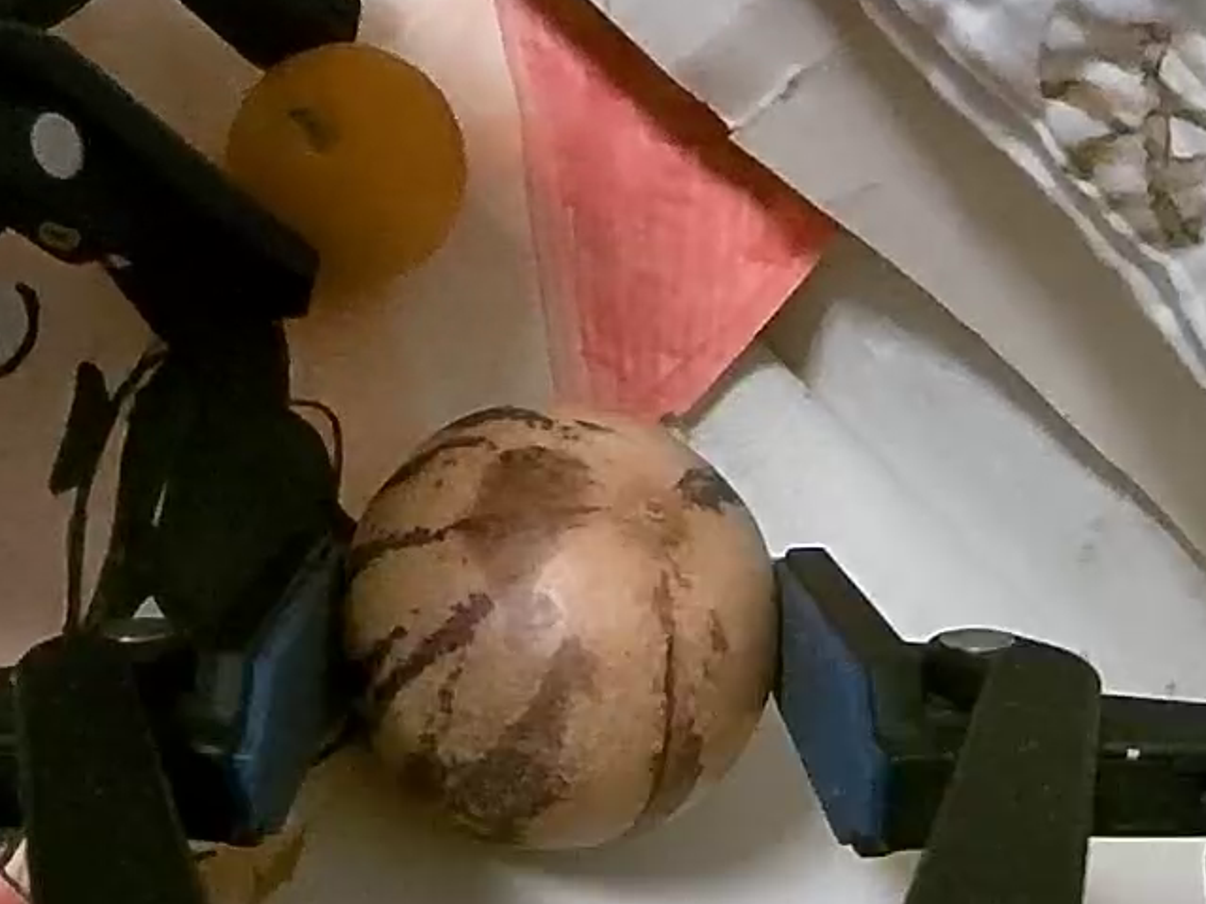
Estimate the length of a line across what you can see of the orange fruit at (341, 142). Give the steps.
Physical span ≈ 3.2 cm
Edge pixels: (279, 66), (432, 254)
Span in pixels = √((432 − 279)² + (254 − 66)²) = 242 px
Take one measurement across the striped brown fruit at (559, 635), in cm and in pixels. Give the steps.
Physical span ≈ 4.4 cm
Edge pixels: (559, 410), (559, 846)
Span in pixels = 846 − 410 = 436 px
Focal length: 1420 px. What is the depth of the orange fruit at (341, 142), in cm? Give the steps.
Depth = focal length × physical span / span in pixels = 1420 × 3.2 / 242 = 18.8 cm
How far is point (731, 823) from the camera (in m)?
0.174
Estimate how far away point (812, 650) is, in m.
0.125
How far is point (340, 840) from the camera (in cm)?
15.0
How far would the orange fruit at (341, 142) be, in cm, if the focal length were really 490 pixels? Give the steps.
Depth = focal length × physical span / span in pixels = 490 × 3.2 / 242 = 6.5 cm
